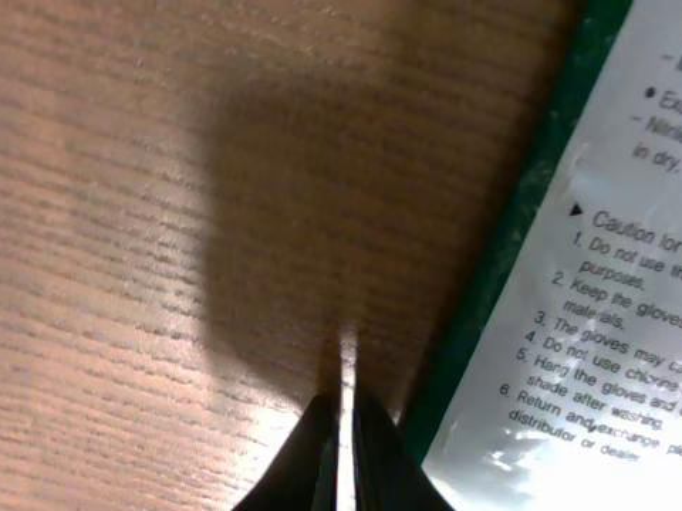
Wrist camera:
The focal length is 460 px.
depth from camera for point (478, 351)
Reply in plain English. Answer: 0.079 meters from the camera.
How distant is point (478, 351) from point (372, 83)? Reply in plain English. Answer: Around 0.048 meters, point to point.
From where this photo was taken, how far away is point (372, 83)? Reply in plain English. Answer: It's about 0.075 meters away.
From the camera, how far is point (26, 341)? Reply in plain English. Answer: Close to 0.092 meters.
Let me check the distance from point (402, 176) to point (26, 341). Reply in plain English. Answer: roughly 0.081 meters
